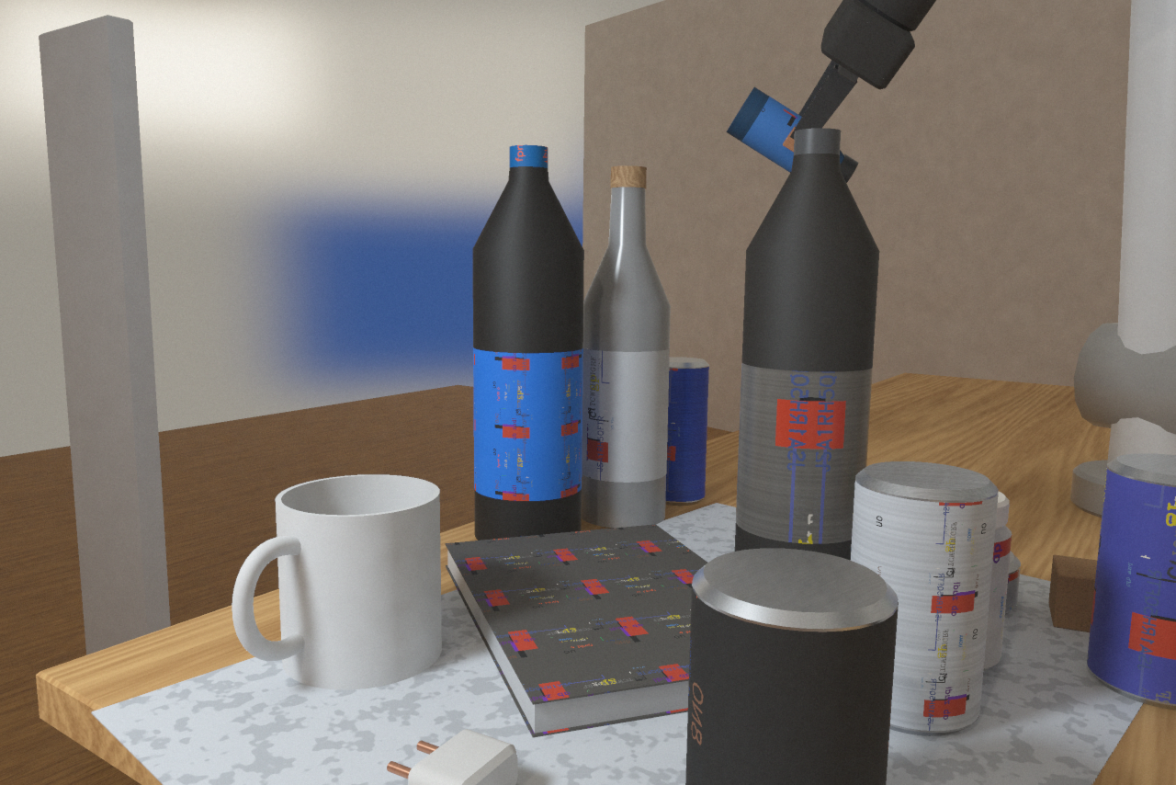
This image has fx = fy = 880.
[request] Which is the more faraway one, the plug at (462, 762) or the bottle at (527, 359)?
[reply] Ranking the plug at (462, 762) and the bottle at (527, 359) by depth, the farther comes out as the bottle.
[request] Which is the more faraway one, pixel (645, 763) or pixel (883, 48)?
[reply] Ranking pixel (645, 763) and pixel (883, 48) by depth, the farther comes out as pixel (883, 48).
[request] Which is the more faraway one, pixel (1052, 619) or the mug at (350, 582)?
[reply] Ranking pixel (1052, 619) and the mug at (350, 582) by depth, the farther comes out as pixel (1052, 619).
[request] Which is the more faraway one, pixel (955, 135) or pixel (676, 616)?
[reply] Ranking pixel (955, 135) and pixel (676, 616) by depth, the farther comes out as pixel (955, 135).
[request] Which is the more faraway one, pixel (813, 731) or pixel (918, 66)?
[reply] Ranking pixel (813, 731) and pixel (918, 66) by depth, the farther comes out as pixel (918, 66).
[request] Distance of pixel (883, 48) relative to the bottle at (527, 359), in centimeters?
[reply] Between the bottle at (527, 359) and pixel (883, 48), the distance is 34.5 cm.
[request] Distance, the mug at (350, 582) to the plug at (462, 762), in centimeters?
[reply] As the crow flies, the mug at (350, 582) to the plug at (462, 762) is 13.0 cm.
